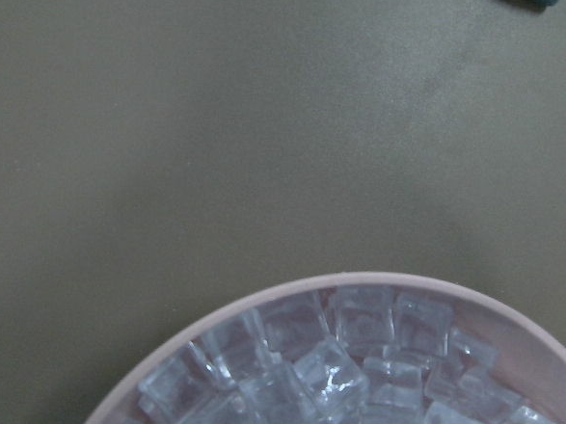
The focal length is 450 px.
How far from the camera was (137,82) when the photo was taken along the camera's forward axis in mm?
221

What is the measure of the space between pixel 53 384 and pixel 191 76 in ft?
0.544

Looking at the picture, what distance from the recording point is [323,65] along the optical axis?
23.4cm

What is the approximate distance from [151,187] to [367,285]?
115mm

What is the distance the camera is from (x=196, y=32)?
22.5 centimetres

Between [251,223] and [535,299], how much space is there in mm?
167

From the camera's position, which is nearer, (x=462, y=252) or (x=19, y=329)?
(x=19, y=329)

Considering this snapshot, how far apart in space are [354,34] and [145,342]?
192 mm

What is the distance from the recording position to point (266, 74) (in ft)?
0.754

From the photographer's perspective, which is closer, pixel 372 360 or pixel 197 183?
pixel 372 360

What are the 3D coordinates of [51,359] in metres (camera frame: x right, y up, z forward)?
(-0.112, -0.072, 0.214)

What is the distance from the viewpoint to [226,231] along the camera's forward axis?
0.227 metres

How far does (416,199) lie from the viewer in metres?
0.241

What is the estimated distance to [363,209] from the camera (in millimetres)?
237

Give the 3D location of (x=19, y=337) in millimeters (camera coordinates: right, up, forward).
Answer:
(-126, -60, 212)

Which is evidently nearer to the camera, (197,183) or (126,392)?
(126,392)

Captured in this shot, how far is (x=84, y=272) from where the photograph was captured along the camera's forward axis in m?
0.217

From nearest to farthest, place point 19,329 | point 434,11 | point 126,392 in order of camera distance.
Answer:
point 126,392, point 19,329, point 434,11

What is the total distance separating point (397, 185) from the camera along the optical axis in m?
0.240

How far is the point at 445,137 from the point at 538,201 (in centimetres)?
6.6

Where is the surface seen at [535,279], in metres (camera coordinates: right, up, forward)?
(0.143, -0.038, 0.252)

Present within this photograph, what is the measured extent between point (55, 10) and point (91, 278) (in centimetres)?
13.2

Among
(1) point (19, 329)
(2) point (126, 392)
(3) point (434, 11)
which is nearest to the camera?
(2) point (126, 392)
